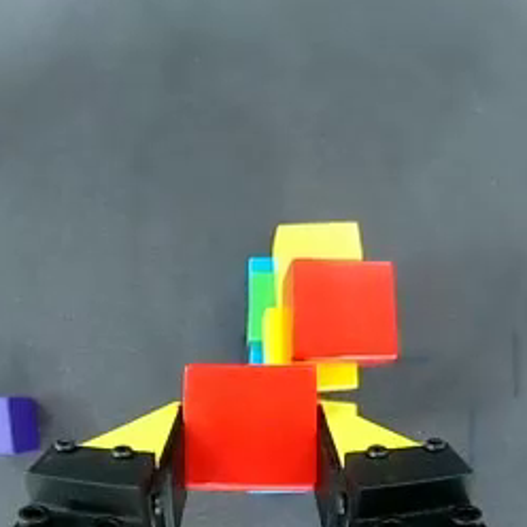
The red cube seen at (341, 302) is approximately 31 mm in width.
In the depth comparison of the purple cube seen at (1, 421) and the red cube seen at (341, 302), the closer one is the red cube.
